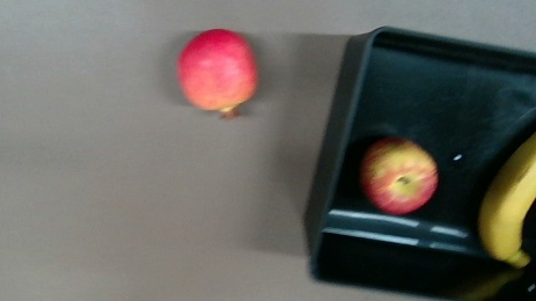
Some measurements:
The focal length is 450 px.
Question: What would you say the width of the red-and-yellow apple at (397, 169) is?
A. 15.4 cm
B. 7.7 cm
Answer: B.

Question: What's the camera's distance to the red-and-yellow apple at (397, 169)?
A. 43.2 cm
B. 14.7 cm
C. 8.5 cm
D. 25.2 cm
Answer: A.

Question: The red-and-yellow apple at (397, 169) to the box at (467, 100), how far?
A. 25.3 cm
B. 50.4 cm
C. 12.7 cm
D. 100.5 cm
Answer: C.

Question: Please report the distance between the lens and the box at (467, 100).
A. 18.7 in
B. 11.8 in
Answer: A.

